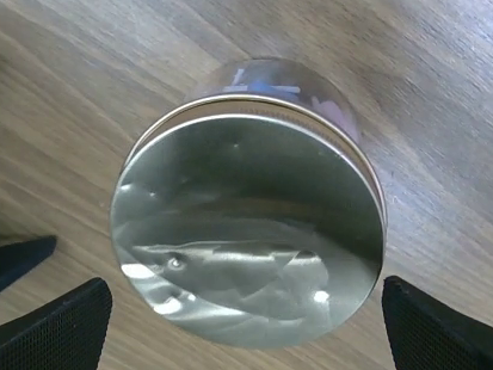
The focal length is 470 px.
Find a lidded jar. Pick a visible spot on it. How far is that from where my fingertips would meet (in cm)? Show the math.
Where the fingertips would meet: pixel (242, 286), depth ≈ 14.9 cm
Lidded jar: pixel (247, 234), depth ≈ 13.6 cm
Ahead = object depth - fingertip depth = 13.6 - 14.9 = -1.3 cm
Right of the fingertips ≈ 0.1 cm
Down from the fingertips ≈ -1.7 cm
Total distance = √(ahead² + right² + down²) = √((-1.3)² + 0.1² + (-1.7)²) = 2.1 cm
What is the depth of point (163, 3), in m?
0.17
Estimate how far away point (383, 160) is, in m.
0.19
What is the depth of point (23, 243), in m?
0.23
